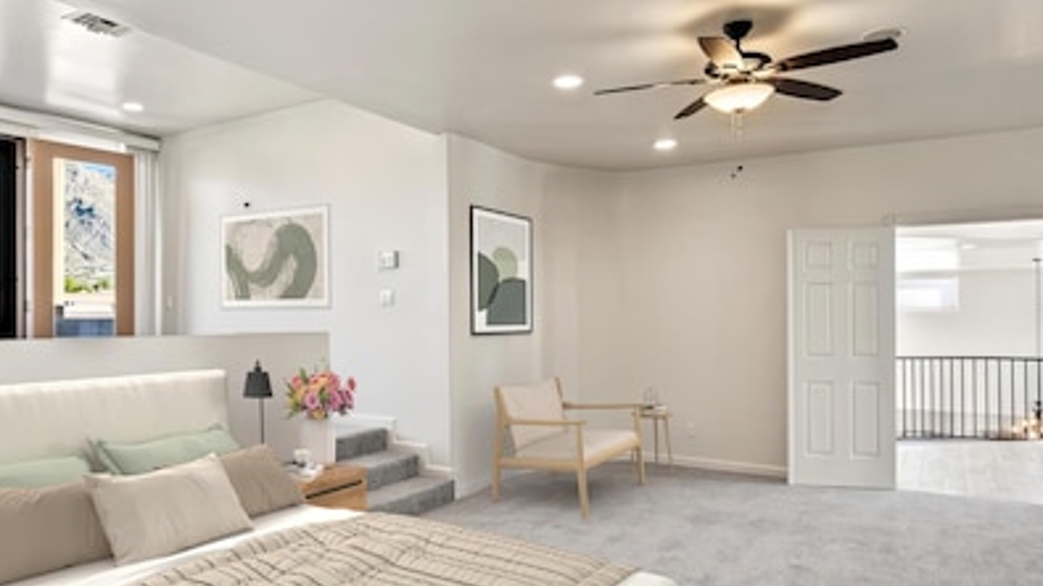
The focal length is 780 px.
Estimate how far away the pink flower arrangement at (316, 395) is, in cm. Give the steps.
Edge pixels: (285, 395), (355, 395)
Real size ≈ 36.2 cm
Apparent size = 355 - 285 = 70 px
Distance from the camera = focal length · real size / apparent size = 780 · 36.2 / 70 = 403.4 cm
